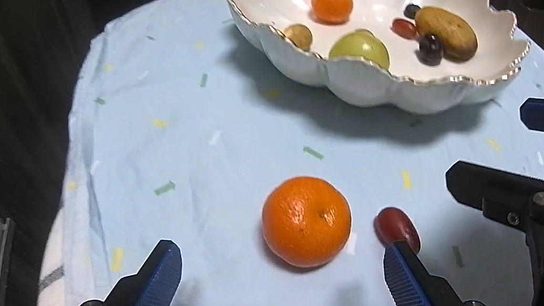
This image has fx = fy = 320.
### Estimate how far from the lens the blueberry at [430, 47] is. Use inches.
10.5 inches

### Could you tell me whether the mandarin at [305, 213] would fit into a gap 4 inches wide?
yes

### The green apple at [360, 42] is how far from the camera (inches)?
8.8 inches

